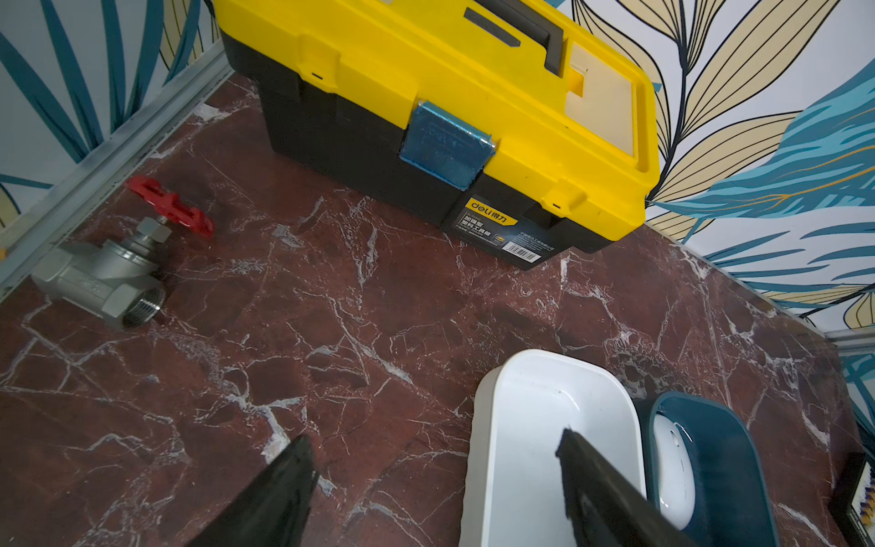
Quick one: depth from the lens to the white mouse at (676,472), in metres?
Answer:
Seen from the camera, the white mouse at (676,472) lies at a depth of 0.342 m.
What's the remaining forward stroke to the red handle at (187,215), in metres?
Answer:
The approach-axis offset between the TCP and the red handle at (187,215) is 0.172 m.
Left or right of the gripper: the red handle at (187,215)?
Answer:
With the gripper as reference, the red handle at (187,215) sits to the left.
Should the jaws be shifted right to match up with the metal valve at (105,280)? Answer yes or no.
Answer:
no
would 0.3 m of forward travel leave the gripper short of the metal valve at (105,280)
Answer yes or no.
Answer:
no
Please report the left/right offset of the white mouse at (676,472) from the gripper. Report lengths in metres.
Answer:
The horizontal offset in the image from the tool tip to the white mouse at (676,472) is 0.268 m to the right.
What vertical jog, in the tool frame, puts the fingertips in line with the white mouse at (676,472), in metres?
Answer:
Relative to where the jaws point in the wrist view, the white mouse at (676,472) is 0.252 m down.
